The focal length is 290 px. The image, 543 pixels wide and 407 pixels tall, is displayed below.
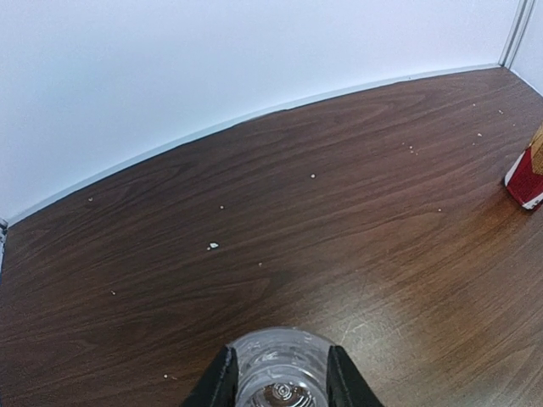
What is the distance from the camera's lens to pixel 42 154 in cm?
31.8

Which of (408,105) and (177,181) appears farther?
(408,105)

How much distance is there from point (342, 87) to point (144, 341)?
0.453 m

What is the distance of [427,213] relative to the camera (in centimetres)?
29.1

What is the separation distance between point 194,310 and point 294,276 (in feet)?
0.336

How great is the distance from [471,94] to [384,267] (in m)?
0.399

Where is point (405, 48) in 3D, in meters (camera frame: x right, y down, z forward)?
(0.224, -0.289, 0.413)

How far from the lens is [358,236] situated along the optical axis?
0.932ft

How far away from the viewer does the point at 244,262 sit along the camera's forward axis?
28.0 centimetres

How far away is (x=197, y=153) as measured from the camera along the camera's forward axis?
37.2 centimetres

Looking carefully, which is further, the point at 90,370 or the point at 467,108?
the point at 467,108

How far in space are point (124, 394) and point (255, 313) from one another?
0.159 m

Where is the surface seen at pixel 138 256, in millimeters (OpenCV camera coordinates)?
(-158, 50, 293)

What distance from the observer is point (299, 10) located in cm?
31.5

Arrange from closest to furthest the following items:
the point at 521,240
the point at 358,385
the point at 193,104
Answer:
1. the point at 358,385
2. the point at 521,240
3. the point at 193,104

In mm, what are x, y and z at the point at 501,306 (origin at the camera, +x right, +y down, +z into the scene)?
(231, 97, 222)

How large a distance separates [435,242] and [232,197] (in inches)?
9.14

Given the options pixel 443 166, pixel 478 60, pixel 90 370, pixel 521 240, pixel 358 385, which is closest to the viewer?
pixel 358 385

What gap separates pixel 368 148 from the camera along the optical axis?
13.79 inches

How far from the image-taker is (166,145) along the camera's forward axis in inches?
15.32

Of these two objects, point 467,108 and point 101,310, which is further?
point 467,108

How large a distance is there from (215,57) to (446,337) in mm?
416

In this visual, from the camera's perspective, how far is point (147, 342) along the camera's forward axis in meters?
0.239
